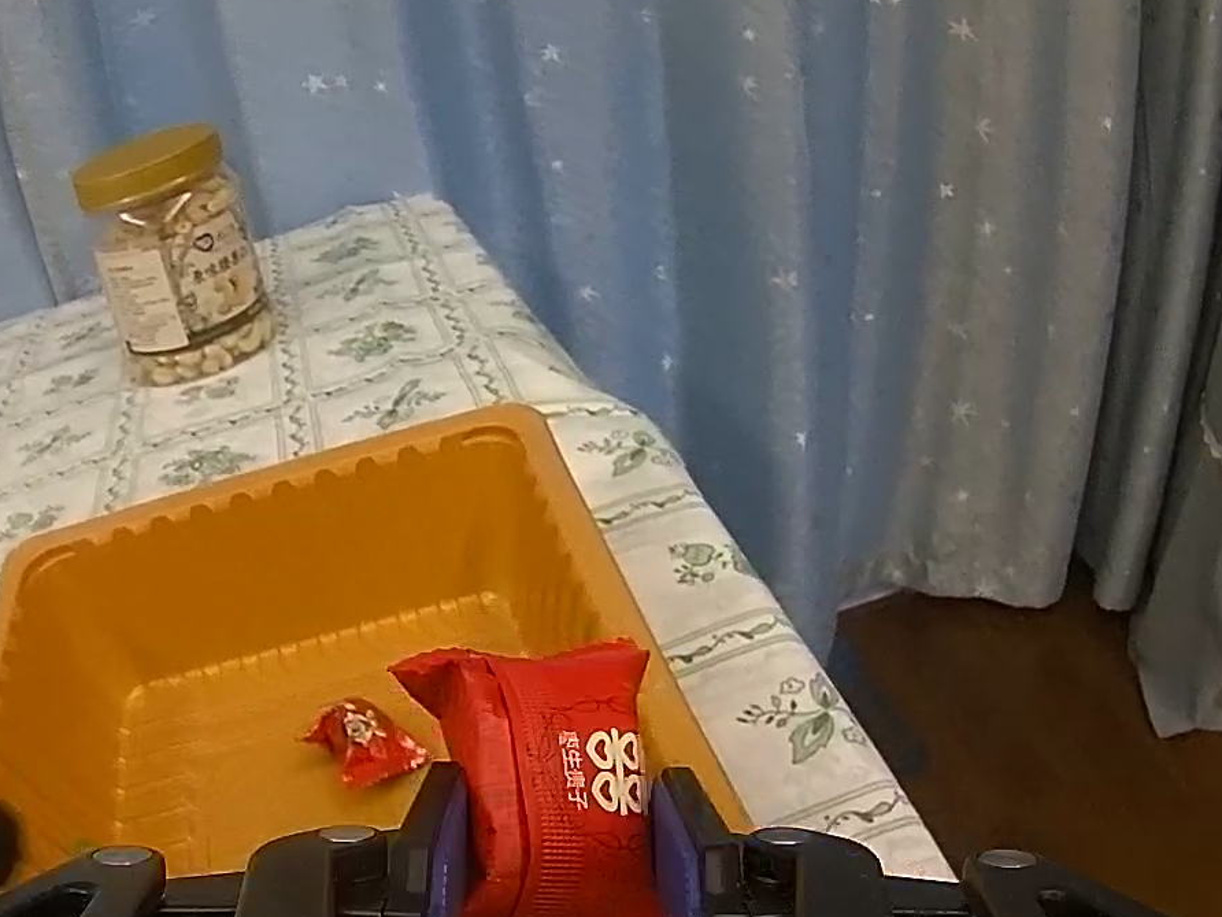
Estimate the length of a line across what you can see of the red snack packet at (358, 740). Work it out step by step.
True size ~ 3.2 cm
Edge pixels: (326, 708), (395, 777)
Apparent size = sqrt((395 - 326)**2 + (777 - 708)**2) = 98 px
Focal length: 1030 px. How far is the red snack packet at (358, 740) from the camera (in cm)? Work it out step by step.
Distance from the camera = focal length * true size / apparent size = 1030 * 3.2 / 98 = 33.6 cm
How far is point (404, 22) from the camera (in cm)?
74.8
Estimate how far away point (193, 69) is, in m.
0.771
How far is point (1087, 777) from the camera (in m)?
1.167
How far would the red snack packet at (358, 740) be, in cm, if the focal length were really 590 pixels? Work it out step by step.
Distance from the camera = focal length * true size / apparent size = 590 * 3.2 / 98 = 19.3 cm
